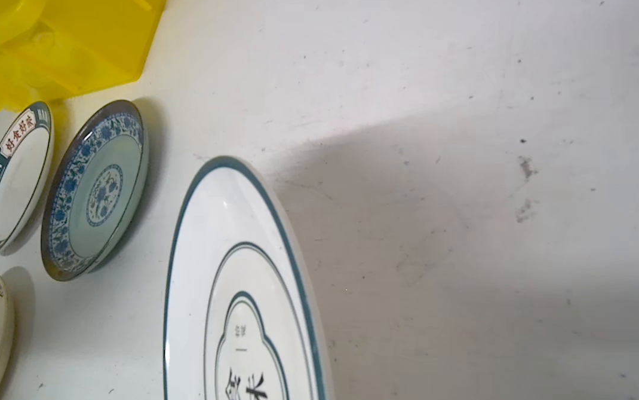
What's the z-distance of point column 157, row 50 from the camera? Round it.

0.40 m.

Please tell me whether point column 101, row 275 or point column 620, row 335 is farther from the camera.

Point column 101, row 275.

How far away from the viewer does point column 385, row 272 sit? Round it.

0.18 m.

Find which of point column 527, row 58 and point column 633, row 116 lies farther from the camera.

Point column 527, row 58.

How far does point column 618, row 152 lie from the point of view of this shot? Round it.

0.15 m.

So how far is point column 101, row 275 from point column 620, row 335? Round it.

0.34 m.

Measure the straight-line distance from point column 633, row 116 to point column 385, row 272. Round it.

0.11 m.

